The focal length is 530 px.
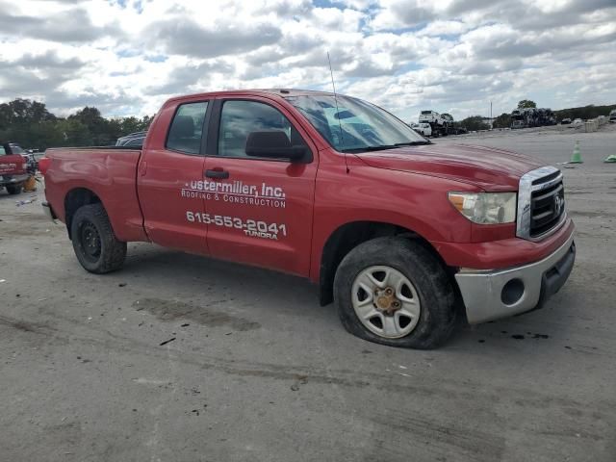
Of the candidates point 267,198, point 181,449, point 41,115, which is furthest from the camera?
point 41,115

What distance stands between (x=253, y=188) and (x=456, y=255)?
66.2 inches

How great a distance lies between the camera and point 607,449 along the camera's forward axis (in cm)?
250

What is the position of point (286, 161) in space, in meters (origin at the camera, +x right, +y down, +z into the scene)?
(-0.17, -0.53, 4.08)

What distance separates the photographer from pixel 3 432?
288 cm

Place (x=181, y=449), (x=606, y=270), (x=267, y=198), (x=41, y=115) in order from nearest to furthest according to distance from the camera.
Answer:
(x=181, y=449) → (x=267, y=198) → (x=606, y=270) → (x=41, y=115)

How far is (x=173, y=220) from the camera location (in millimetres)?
4906

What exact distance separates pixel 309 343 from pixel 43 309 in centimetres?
260

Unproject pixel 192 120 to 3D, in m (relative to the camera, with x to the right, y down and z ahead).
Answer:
(-1.04, -1.00, 4.84)

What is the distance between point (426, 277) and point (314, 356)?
0.93 metres

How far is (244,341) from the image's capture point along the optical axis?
155 inches

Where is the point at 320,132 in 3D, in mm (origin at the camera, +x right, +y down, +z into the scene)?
(91, -745, 4035)

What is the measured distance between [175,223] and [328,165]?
177 cm

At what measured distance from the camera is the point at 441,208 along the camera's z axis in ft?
10.9

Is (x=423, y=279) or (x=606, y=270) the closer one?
(x=423, y=279)

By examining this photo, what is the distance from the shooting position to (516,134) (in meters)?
38.6

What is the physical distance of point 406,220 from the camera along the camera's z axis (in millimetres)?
3469

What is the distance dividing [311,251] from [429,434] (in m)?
1.67

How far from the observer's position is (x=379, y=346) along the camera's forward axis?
12.2 feet

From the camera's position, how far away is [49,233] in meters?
8.84

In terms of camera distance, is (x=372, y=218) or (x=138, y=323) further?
(x=138, y=323)

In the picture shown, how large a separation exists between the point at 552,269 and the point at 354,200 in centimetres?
138

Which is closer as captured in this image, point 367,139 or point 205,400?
point 205,400
